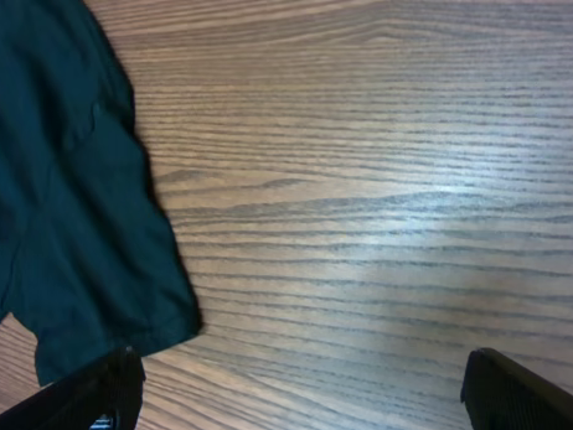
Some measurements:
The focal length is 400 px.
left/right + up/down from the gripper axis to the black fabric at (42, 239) 20.0cm left; 6.9cm down
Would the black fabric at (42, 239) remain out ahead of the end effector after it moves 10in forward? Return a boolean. False
